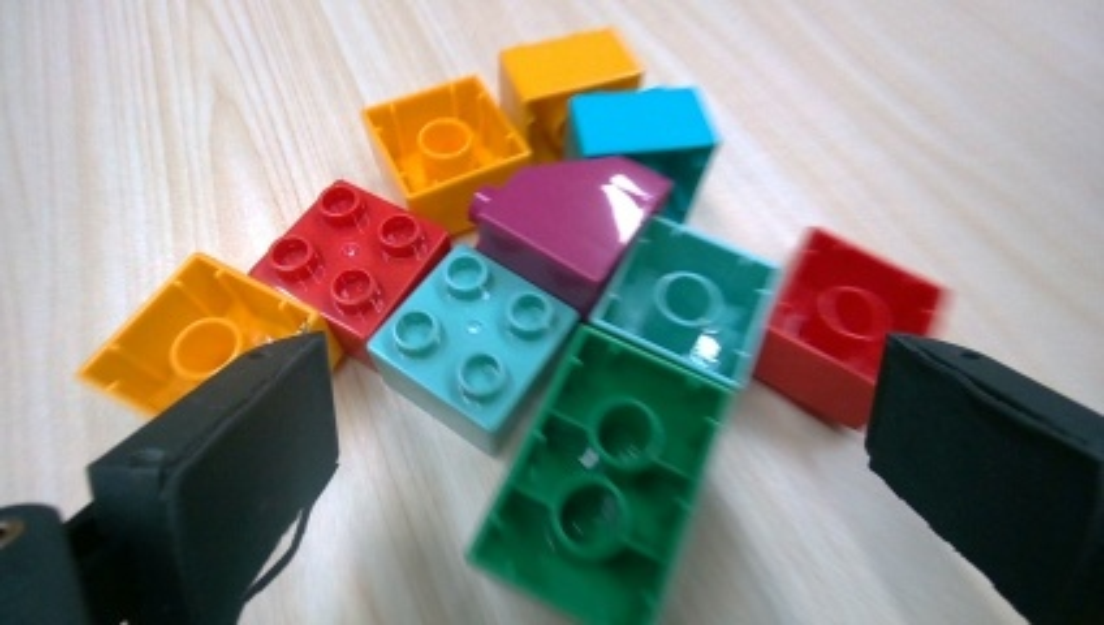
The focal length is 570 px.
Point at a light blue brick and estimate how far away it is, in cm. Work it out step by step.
Location: (469, 342)
Endpoints: (406, 302), (535, 384)
Apparent span = sqrt((535 - 406)^2 + (384 - 302)^2) = 153 px
Physical span ≈ 3.1 cm
Distance from the camera = focal length * physical span / apparent span = 570 * 3.1 / 153 = 11.5 cm
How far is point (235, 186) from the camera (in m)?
0.153
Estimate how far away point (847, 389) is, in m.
0.116
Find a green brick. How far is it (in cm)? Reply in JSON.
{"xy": [613, 475], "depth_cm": 10.4}
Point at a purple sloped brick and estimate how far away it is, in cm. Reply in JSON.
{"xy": [568, 222], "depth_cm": 11.6}
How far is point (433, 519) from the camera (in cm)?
11.4
